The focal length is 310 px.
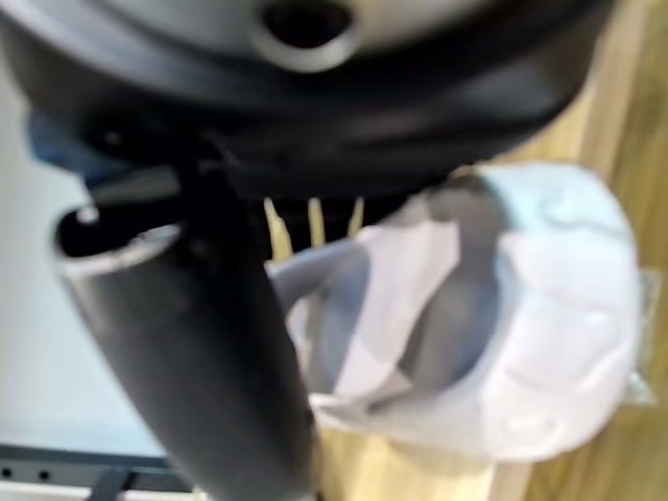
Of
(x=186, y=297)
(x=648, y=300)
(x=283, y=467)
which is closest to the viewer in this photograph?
(x=186, y=297)

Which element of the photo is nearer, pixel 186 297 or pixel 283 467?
pixel 186 297

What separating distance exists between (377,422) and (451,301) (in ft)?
0.145

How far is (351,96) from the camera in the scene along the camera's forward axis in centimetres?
4.5

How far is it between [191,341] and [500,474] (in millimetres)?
101

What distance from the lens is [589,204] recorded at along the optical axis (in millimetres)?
79

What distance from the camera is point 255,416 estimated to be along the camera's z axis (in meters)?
0.063

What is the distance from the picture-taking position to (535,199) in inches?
3.23

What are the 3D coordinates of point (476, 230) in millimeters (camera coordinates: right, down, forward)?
(39, -8, 86)

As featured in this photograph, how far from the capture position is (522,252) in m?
0.079

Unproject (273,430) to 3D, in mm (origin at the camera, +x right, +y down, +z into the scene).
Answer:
(-13, 36, 66)

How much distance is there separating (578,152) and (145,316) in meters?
0.114

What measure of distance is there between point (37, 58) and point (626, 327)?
4.86 inches

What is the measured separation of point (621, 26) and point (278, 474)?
0.149 metres

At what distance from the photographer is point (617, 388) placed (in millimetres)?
77

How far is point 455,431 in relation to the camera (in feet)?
0.271

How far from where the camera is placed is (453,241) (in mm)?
89

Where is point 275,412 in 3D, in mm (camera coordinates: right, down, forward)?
(-12, 32, 65)

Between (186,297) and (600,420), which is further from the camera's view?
(600,420)

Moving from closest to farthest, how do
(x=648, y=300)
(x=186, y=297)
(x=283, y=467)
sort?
1. (x=186, y=297)
2. (x=283, y=467)
3. (x=648, y=300)

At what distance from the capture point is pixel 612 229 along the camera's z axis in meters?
0.077

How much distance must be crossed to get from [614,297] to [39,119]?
4.78 inches

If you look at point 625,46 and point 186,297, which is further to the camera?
point 625,46
